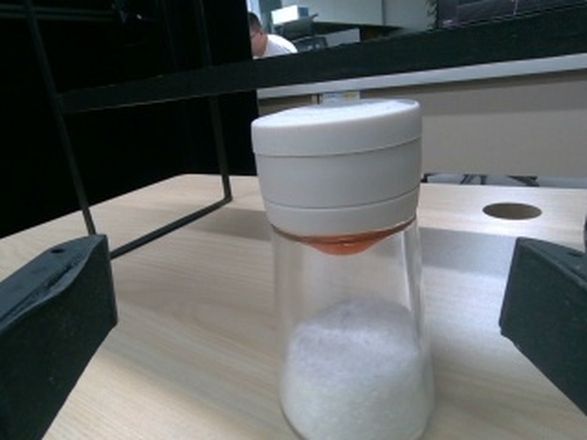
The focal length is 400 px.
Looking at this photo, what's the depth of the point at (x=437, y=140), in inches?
Estimated at 62.6in.

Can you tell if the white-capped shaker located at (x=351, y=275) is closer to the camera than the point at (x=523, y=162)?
Yes.

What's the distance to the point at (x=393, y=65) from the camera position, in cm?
Approximately 18.1cm.

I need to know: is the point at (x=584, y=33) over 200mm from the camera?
No.

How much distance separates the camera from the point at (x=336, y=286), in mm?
Maybe 134mm.

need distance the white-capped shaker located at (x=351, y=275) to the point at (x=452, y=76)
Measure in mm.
I get 1541mm.

